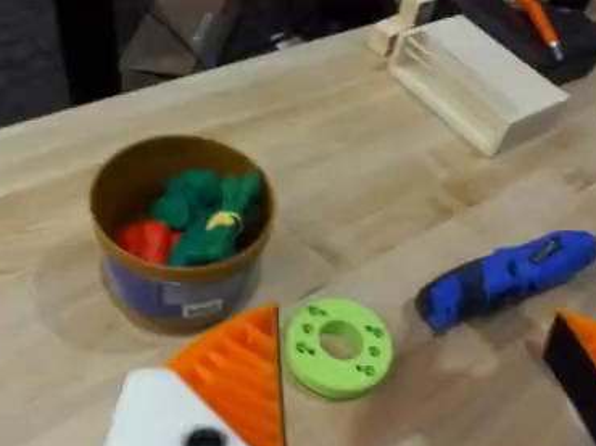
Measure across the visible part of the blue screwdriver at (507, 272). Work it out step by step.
Actual span ≈ 5.1 cm
Edges: (498, 249), (519, 301)
Span in pixels = √((519 − 498)² + (301 − 249)²) = 56 px
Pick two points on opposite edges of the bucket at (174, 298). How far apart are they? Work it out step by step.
Actual span ≈ 15.9 cm
Edges: (182, 136), (182, 330)
Span in pixels = 330 − 136 = 194 px
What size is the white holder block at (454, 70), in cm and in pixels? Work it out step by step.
Actual span ≈ 20.2 cm
Edges: (404, 33), (539, 133)
Span in pixels = √((539 − 404)² + (133 − 33)²) = 168 px
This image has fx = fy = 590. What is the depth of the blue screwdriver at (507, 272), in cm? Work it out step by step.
Distance = focal length × actual span ÷ span in pixels = 590 × 5.1 ÷ 56 = 53.7 cm
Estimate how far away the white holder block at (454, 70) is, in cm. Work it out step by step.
Distance = focal length × actual span ÷ span in pixels = 590 × 20.2 ÷ 168 = 70.9 cm
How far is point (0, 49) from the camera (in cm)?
195.5
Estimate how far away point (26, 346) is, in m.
0.457
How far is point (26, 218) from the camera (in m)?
0.529
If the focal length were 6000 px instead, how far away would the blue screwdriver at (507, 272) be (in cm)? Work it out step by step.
Distance = focal length × actual span ÷ span in pixels = 6000 × 5.1 ÷ 56 = 546.4 cm
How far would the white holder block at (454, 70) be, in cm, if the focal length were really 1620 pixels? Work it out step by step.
Distance = focal length × actual span ÷ span in pixels = 1620 × 20.2 ÷ 168 = 194.8 cm
